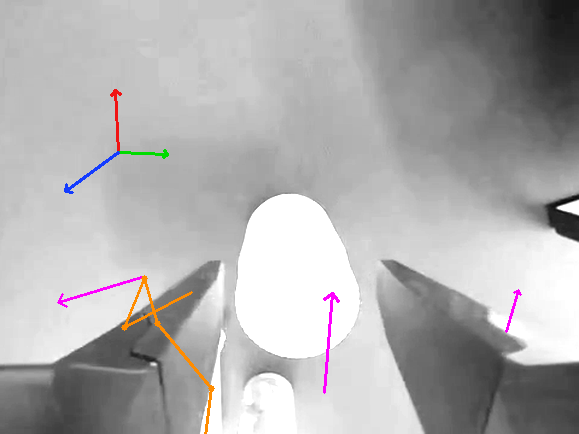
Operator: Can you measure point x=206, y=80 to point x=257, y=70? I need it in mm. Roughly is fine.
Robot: About 20 millimetres.
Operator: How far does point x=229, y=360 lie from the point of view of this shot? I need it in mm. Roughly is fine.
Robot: About 176 millimetres.
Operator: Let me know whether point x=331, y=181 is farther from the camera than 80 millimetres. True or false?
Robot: True.
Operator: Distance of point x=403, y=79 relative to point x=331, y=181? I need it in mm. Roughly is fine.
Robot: About 47 millimetres.
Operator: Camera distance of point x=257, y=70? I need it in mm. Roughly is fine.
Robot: About 147 millimetres.
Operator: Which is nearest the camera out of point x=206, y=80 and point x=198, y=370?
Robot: Point x=198, y=370.
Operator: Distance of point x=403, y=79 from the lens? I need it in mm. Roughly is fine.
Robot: About 150 millimetres.
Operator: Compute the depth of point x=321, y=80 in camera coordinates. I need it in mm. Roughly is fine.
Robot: About 149 millimetres.
